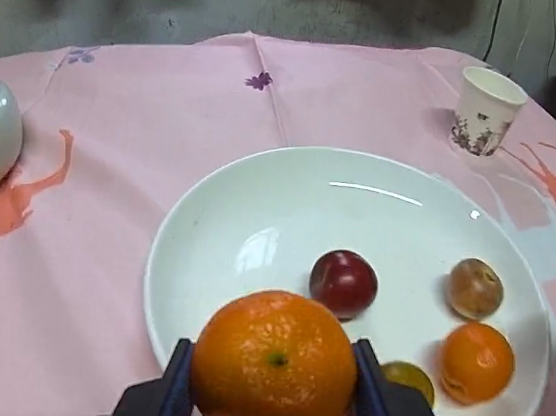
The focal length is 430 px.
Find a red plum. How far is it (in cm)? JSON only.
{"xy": [343, 282], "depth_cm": 23.6}
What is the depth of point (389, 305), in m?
0.27
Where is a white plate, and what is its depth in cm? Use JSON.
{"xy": [272, 202], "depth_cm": 31.0}
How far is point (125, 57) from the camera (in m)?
0.46
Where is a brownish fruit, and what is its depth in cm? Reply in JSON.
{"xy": [476, 286], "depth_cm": 24.8}
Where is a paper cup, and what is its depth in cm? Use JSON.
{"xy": [486, 111], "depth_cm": 36.3}
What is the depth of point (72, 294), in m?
0.24
